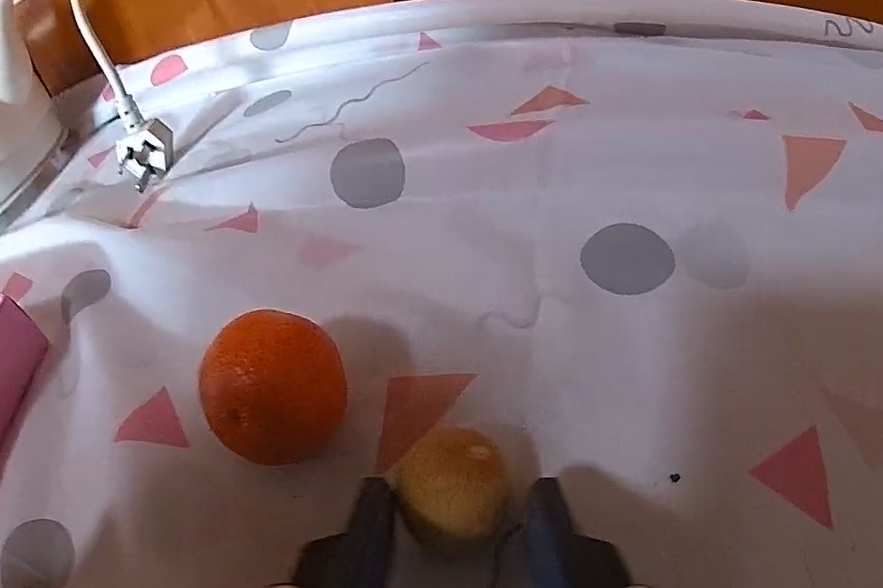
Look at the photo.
**For the small yellow fruit seen at 453,487, is its width over 3.7 cm? Write 1 for yes and 0 for no.**
0

**the small yellow fruit seen at 453,487 or the cloth seen at 830,311 nearer to camera**
Pretty sure it's the small yellow fruit.

**In three-dimensional space, how far apart are the small yellow fruit seen at 453,487 and the cloth seen at 830,311? (Unit: cm)**
Just about 12.6 cm.

